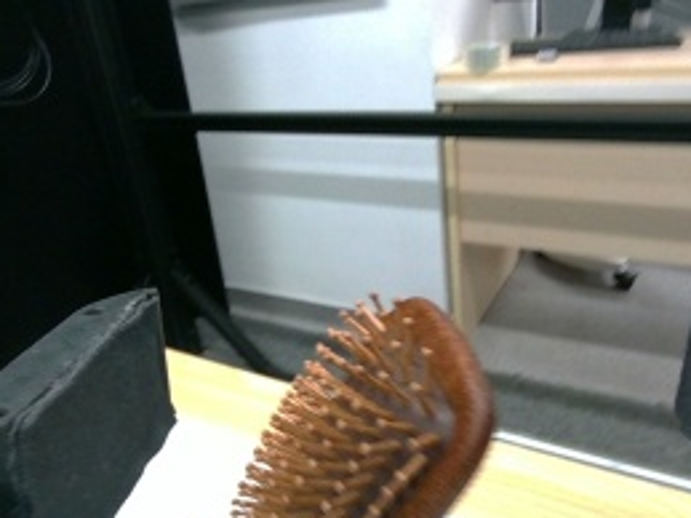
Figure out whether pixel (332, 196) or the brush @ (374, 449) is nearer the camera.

The brush @ (374, 449)

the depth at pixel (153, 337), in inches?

Approximately 3.7 in

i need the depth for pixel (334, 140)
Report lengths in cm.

Approximately 149.0 cm

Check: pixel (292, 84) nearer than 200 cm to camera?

Yes

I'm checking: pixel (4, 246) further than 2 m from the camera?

No

